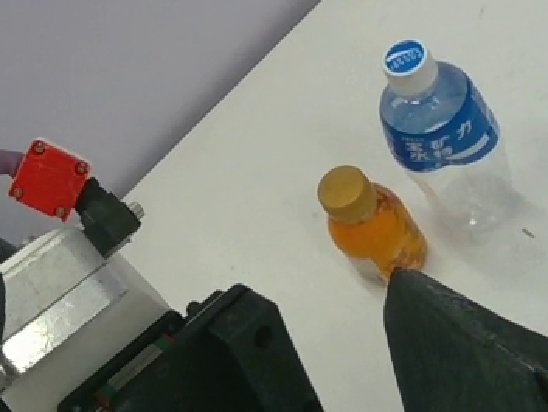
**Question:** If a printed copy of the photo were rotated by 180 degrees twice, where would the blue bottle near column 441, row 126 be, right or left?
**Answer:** right

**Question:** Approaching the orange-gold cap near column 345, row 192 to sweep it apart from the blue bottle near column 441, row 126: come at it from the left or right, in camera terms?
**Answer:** right

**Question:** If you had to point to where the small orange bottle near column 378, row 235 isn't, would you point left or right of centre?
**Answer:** left

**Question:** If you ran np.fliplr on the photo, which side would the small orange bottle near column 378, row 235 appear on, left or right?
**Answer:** left

